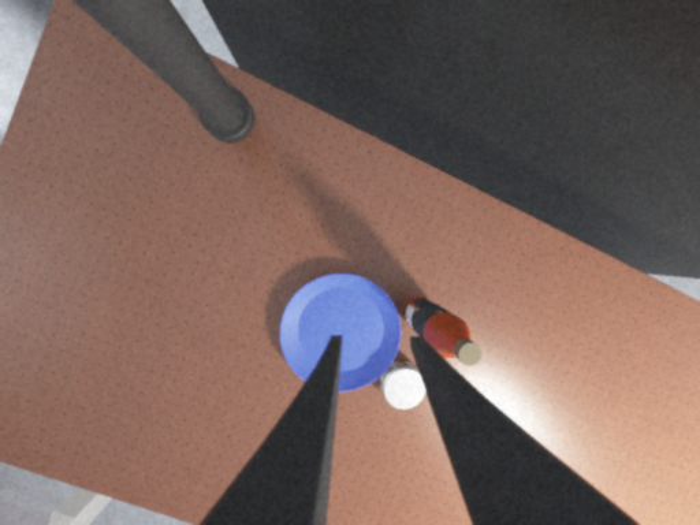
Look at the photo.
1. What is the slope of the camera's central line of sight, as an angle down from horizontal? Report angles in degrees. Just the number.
84
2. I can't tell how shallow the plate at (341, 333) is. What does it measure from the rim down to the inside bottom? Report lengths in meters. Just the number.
0.019
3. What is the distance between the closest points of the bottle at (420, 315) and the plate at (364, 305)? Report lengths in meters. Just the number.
0.014
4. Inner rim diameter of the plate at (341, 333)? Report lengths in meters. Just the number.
0.224
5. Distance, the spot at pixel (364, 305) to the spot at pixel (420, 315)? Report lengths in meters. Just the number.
0.112
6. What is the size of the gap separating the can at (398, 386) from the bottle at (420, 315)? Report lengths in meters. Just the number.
0.068
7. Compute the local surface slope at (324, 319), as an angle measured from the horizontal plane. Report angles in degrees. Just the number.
0
